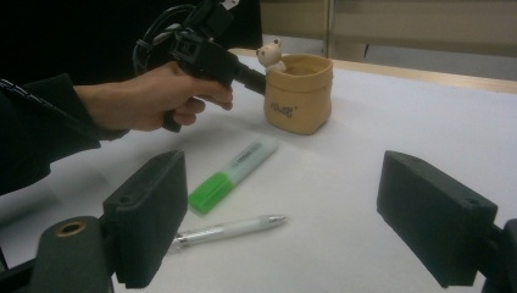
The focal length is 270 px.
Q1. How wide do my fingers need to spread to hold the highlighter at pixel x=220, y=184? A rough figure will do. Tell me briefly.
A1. Around 2 cm, I'd say.

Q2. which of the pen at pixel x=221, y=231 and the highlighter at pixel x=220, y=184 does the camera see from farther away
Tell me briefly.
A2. That would be the highlighter.

